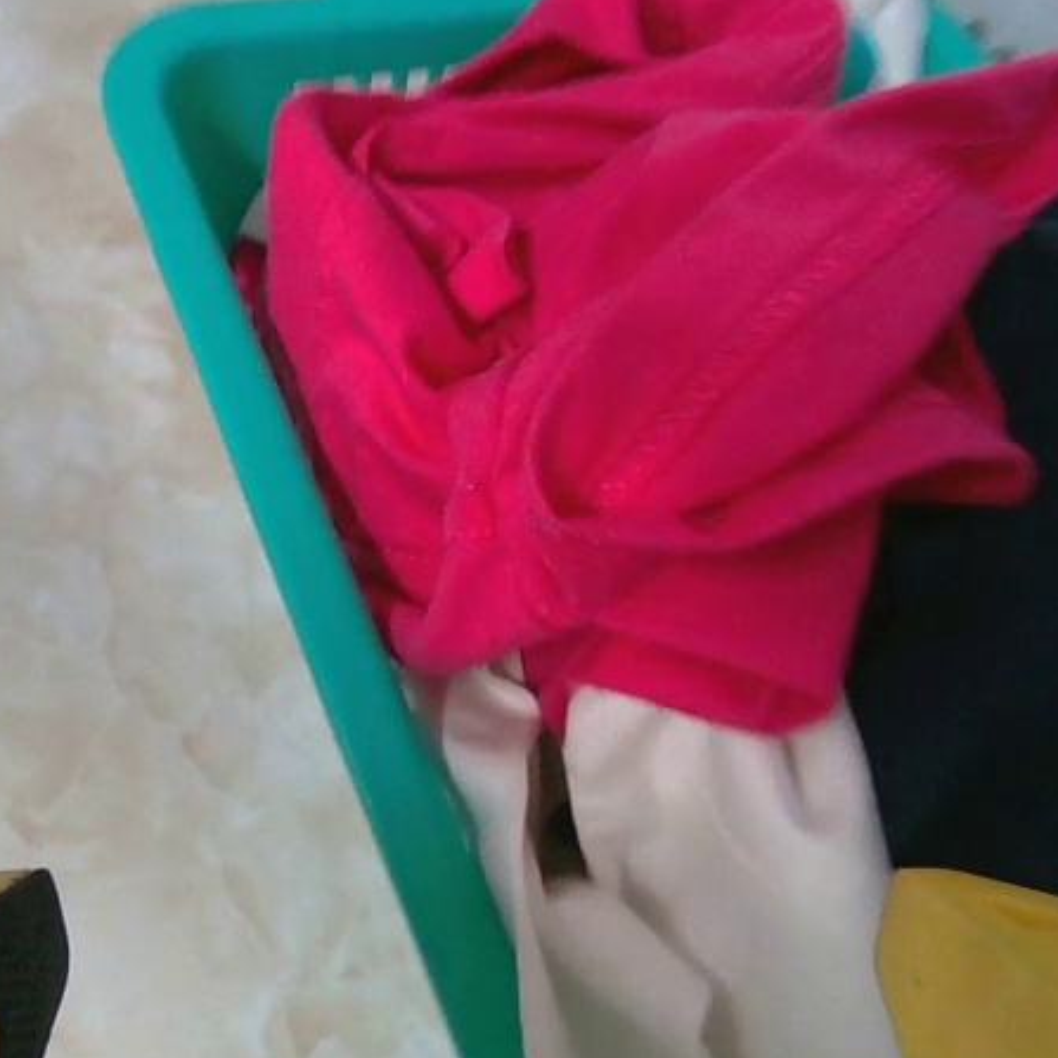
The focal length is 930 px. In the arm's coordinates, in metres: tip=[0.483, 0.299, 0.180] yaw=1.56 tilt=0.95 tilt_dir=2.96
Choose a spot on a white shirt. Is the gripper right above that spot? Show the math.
White shirt: at (704, 936)
Going straight down, the gripper lands at: (321, 998)
Offset right in the image ~ 0.044 m
Offset up in the image ~ 0.002 m
Image right, in the arm's axes = (cos(yaw), sin(yaw)) = (cos(1.56), sin(1.56)) = (0.011, 1.000)
Image up, in the arm's axes = (-sin(yaw), cos(yaw)) = (-1.000, 0.011)
Move = offset right * image right + offset up * image up = 0.044 * (0.011, 1.000) + 0.002 * (-1.000, 0.011) = (-0.002, 0.044) m
New position = tip + move = (0.483, 0.299) + (-0.002, 0.044) = (0.481, 0.343) m
Distance to move = sqrt((-0.002)**2 + 0.044**2) = 0.044 m
Lined up (within 0.02 m)? 0.044 >= 0.02, so no
